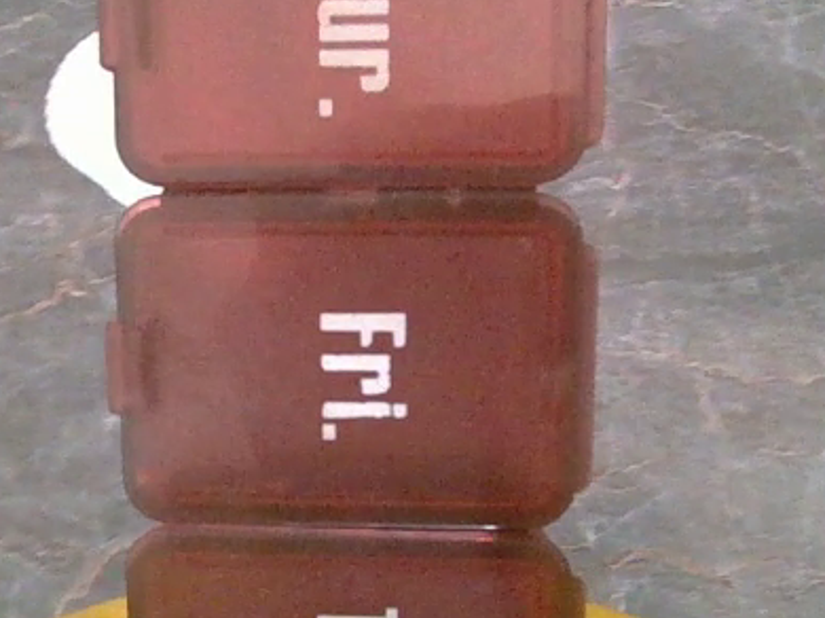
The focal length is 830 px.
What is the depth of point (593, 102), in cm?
6.5
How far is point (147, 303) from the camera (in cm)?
6.9
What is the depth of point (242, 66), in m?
0.066
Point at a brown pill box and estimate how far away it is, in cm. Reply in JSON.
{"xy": [341, 5], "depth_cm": 6.4}
